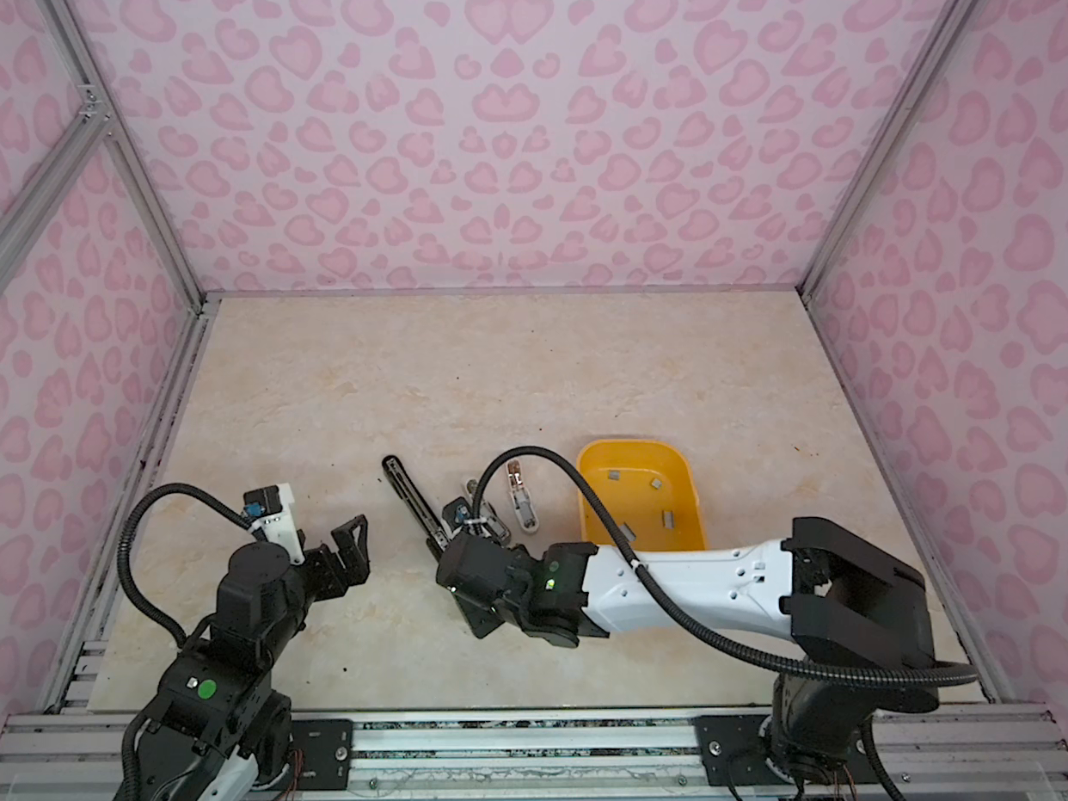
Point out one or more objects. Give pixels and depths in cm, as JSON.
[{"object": "aluminium base rail", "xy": [960, 763], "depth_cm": 74.5}]
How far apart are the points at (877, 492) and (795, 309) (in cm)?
38.1
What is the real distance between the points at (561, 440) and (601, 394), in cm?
11.5
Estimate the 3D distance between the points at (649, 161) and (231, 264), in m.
0.779
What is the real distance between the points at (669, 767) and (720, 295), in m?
0.806
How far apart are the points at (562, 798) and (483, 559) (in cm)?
33.0
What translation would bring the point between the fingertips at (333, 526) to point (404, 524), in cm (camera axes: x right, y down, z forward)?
7.8, 3.1, 12.3
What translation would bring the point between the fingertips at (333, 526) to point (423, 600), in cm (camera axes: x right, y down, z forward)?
11.0, 11.4, 5.5
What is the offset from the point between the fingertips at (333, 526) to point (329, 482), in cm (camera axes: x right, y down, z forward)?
-4.1, -2.1, 17.1
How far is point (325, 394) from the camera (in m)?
1.091
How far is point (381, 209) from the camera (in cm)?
113.0
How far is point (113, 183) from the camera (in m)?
1.012
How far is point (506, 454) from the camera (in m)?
0.720
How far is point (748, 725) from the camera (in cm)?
76.5
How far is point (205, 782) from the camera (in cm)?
54.6
